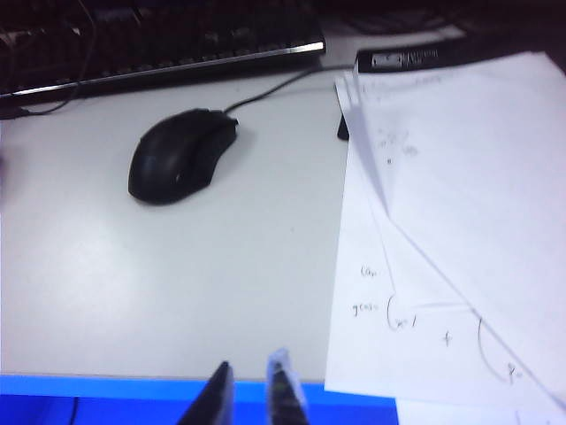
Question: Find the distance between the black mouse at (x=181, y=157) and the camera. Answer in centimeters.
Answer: 31.1 cm.

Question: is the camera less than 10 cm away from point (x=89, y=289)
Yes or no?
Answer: no

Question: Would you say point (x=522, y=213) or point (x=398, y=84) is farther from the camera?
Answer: Point (x=398, y=84) is further away.

